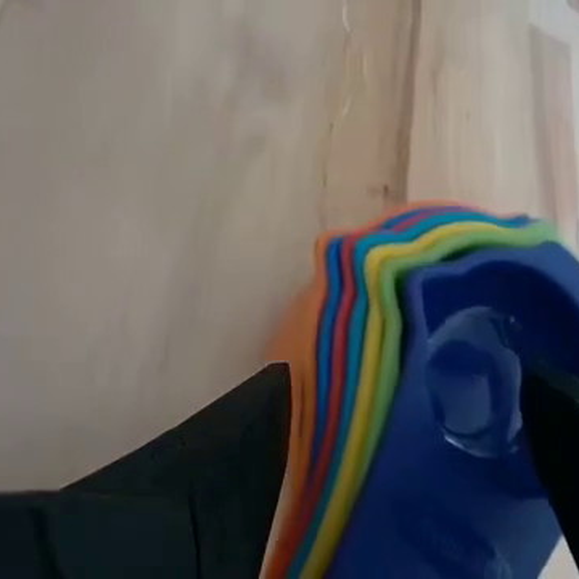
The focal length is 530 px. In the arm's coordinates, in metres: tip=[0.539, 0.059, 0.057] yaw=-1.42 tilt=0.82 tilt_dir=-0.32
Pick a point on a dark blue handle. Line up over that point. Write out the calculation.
Dark blue handle: pixel (499, 322)
Spot straight below the gripper: (413, 380)
Gap right in the image: about 0.020 m
Gap up in the image: about 0.014 m
Image right, in the arm's axes = (cos(yaw), sin(yaw)) = (cos(-1.42), sin(-1.42)) = (0.150, -0.989)
Image up, in the arm's axes = (-sin(yaw), cos(yaw)) = (0.989, 0.150)
Move = gap right * image right + gap up * image up = 0.020 * (0.150, -0.989) + 0.014 * (0.989, 0.150) = (0.017, -0.018) m
New position = tip + move = (0.539, 0.059) + (0.017, -0.018) = (0.556, 0.041) m
Distance to move = sqrt(0.017^2 + (-0.018)^2) = 0.025 m
Lined up already (within 0.02 m)? 0.025 >= 0.02, so no
